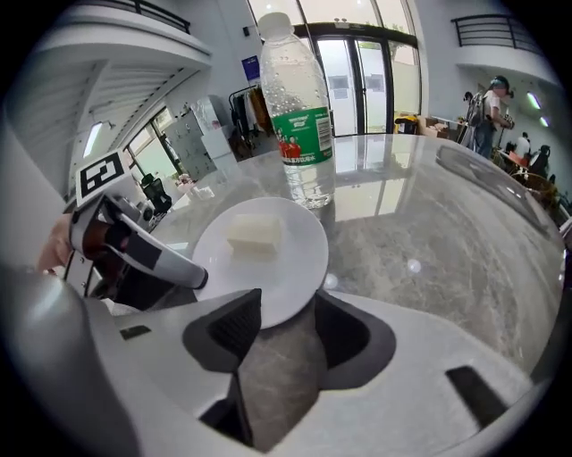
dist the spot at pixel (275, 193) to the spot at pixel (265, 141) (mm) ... 2820
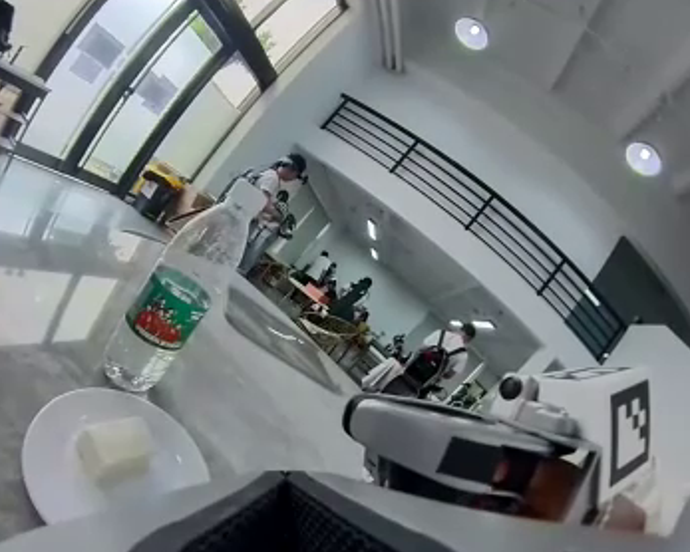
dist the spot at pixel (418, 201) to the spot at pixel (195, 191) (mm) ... 3336
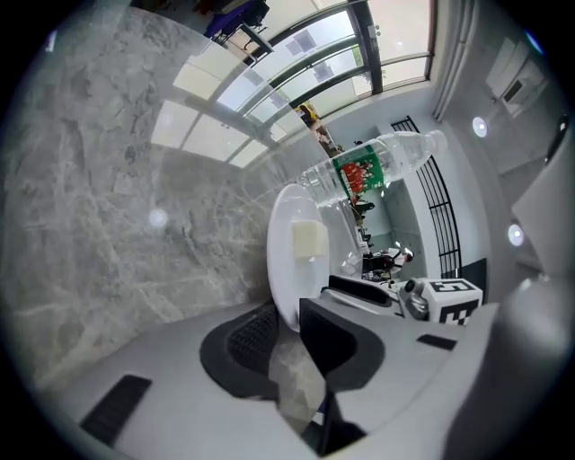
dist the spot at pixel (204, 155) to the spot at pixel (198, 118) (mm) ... 44
